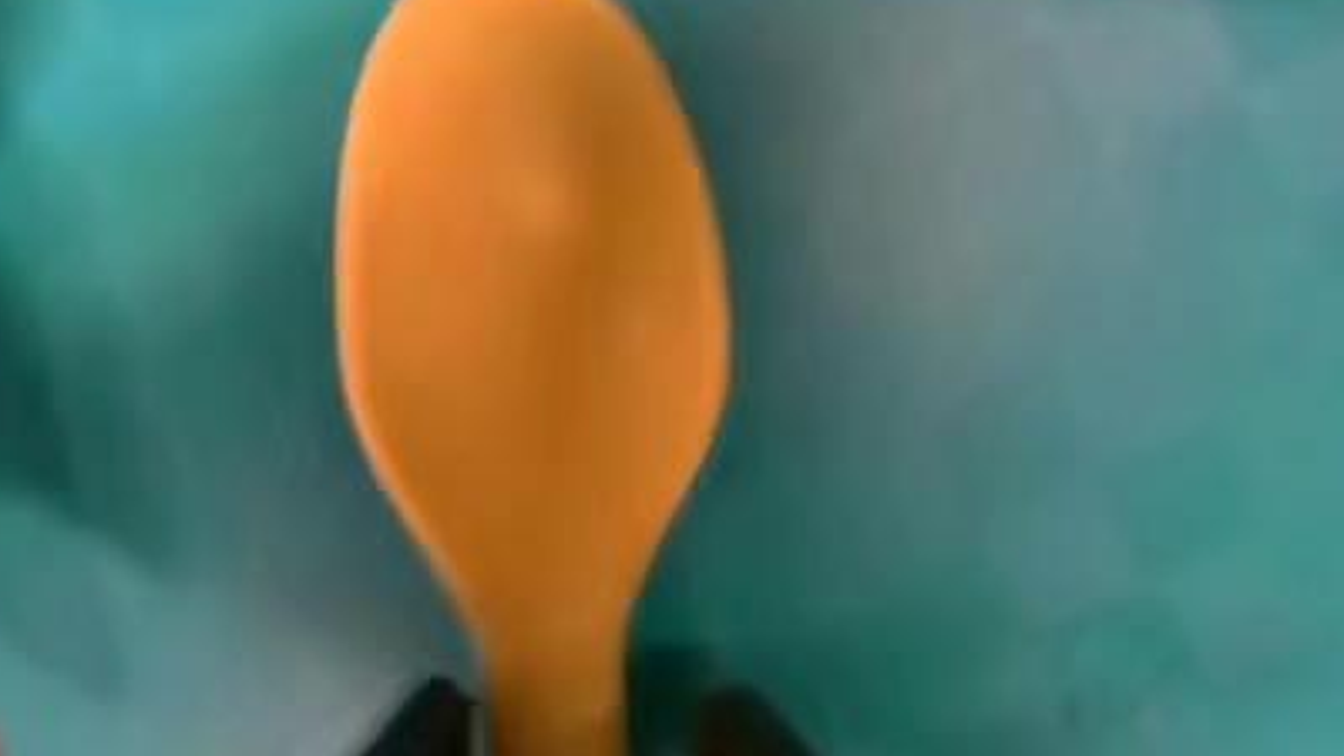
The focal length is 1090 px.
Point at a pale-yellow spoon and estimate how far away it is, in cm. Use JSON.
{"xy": [535, 378], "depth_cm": 9.2}
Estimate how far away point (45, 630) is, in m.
0.110
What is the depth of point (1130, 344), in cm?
9.9
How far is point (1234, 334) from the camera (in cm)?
9.8
